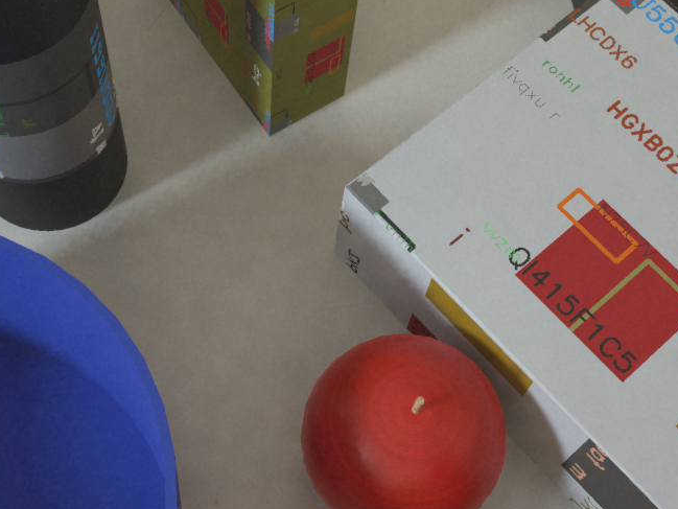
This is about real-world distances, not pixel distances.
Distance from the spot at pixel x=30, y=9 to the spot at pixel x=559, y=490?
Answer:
The actual distance between the spot at pixel x=559, y=490 and the spot at pixel x=30, y=9 is close to 9.7 inches.
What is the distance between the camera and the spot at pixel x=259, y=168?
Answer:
The range from the camera to the spot at pixel x=259, y=168 is 18.2 inches.
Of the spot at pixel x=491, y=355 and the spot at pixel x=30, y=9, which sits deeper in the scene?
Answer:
Ranking the spot at pixel x=491, y=355 and the spot at pixel x=30, y=9 by depth, the farther comes out as the spot at pixel x=491, y=355.
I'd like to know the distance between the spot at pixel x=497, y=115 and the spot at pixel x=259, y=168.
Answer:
The actual distance between the spot at pixel x=497, y=115 and the spot at pixel x=259, y=168 is close to 4.0 inches.
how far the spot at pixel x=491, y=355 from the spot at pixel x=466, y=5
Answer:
The Euclidean distance from the spot at pixel x=491, y=355 to the spot at pixel x=466, y=5 measures 7.1 inches.
